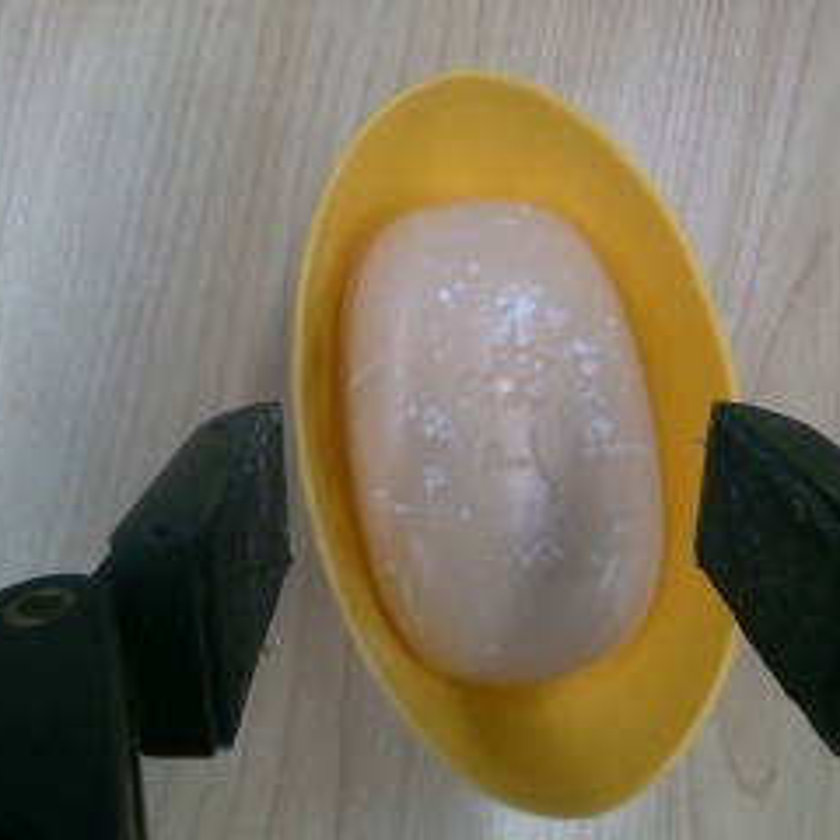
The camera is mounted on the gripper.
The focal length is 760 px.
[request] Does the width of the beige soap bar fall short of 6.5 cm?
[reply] Yes
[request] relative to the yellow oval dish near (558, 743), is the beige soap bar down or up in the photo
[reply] up
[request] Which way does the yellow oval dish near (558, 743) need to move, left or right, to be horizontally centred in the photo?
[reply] left
